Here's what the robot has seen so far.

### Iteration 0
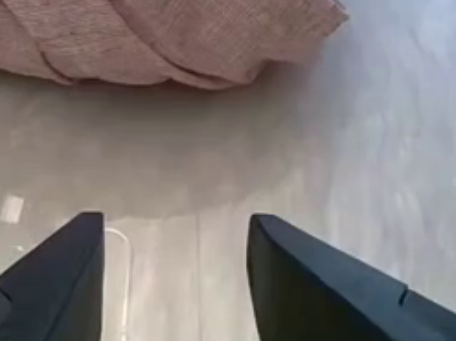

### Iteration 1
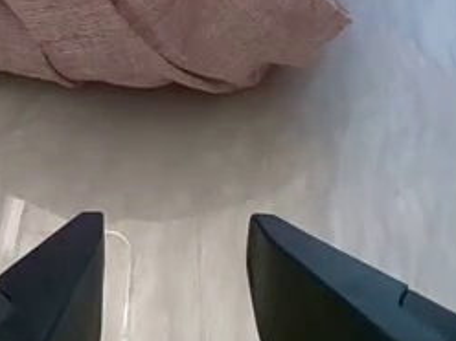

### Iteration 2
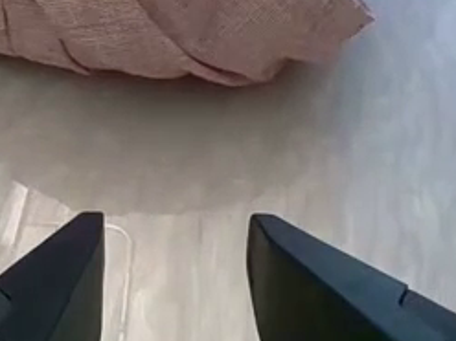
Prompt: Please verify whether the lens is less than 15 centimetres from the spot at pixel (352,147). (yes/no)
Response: no

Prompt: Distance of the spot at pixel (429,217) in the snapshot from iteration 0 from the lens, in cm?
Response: roughly 23.5 centimetres

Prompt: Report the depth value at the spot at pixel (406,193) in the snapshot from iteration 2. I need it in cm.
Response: roughly 24.2 centimetres

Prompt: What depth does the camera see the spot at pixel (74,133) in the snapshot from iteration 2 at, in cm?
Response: roughly 24.6 centimetres

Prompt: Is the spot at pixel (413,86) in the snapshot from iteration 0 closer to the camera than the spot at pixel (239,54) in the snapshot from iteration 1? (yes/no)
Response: no

